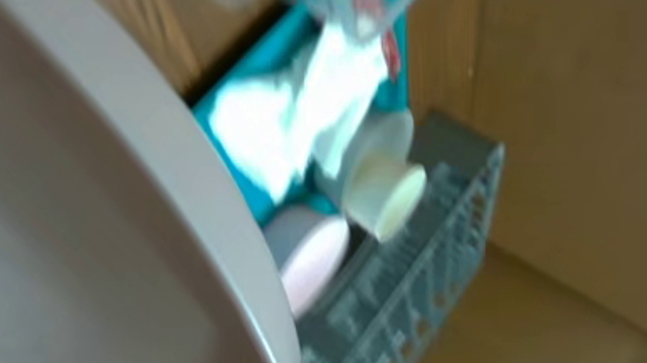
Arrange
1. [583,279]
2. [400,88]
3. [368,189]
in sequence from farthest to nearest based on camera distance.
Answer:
[583,279]
[400,88]
[368,189]

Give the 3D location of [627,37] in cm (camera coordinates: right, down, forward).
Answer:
(32.4, -15.3, 60.0)

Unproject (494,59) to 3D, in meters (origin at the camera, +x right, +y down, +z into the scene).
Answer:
(0.233, -0.165, 0.760)

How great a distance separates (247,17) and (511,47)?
0.47m

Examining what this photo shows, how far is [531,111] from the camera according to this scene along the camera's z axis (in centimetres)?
80.4

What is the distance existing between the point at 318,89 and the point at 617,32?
1.272 ft

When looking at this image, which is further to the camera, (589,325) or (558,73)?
(589,325)

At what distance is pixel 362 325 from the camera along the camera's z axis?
63.4 centimetres

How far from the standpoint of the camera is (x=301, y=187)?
0.52 m

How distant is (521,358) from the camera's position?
122.3 cm

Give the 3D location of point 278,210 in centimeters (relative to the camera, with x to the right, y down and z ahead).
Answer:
(-4.3, 2.8, 50.7)

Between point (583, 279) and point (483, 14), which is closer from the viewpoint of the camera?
point (483, 14)

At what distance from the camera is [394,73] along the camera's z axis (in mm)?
492

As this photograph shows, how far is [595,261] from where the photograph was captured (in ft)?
3.47

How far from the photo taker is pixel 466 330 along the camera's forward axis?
1263 millimetres

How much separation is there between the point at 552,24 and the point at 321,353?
0.47 m

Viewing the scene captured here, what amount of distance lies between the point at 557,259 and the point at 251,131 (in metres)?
0.95

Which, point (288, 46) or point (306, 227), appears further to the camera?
point (306, 227)

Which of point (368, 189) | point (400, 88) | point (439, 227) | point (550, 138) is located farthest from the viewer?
point (550, 138)

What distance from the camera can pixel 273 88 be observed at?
38.4cm

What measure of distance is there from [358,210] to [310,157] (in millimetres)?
65

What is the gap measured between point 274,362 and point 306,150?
0.38 metres

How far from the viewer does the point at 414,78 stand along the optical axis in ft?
2.07
